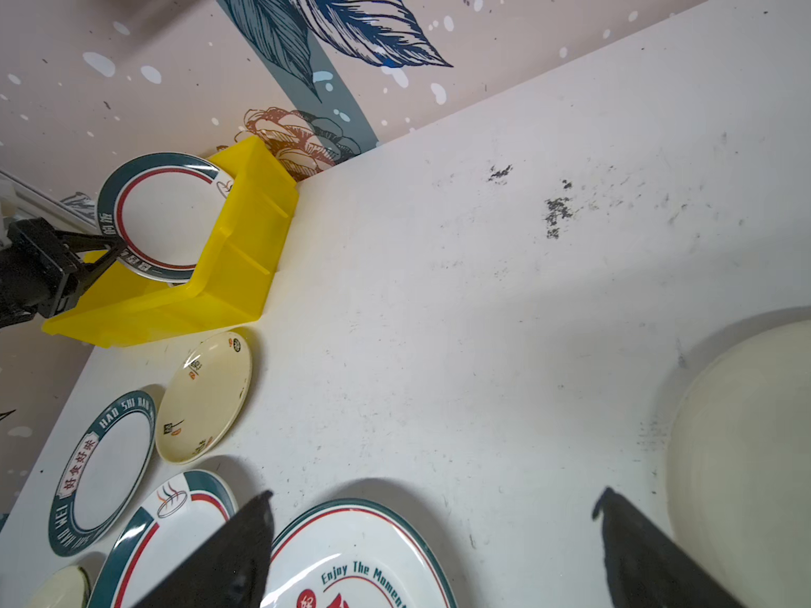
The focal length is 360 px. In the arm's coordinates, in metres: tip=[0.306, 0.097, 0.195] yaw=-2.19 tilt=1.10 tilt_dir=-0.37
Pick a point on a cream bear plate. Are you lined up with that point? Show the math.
Cream bear plate: pixel (805, 462)
Where the gripper would land if lowered straight down: (555, 534)
Error right in the picture ≈ 0.143 m
Error up in the picture ≈ 0.029 m
Picture right, in the arm's axes = (cos(yaw), sin(yaw)) = (cos(-2.19), sin(-2.19)) = (-0.580, -0.814)
Picture up, in the arm's axes = (-sin(yaw), cos(yaw)) = (0.814, -0.580)
Move = error right × picture right + error up × picture up = 0.143 × (-0.580, -0.814) + 0.029 × (0.814, -0.580) = (-0.059, -0.133) m
New position = tip + move = (0.306, 0.097) + (-0.059, -0.133) = (0.247, -0.036) m
Distance to move = √((-0.059)² + (-0.133)²) = 0.145 m
Lined up (within 0.02 m)? 0.145 ≥ 0.02, so no
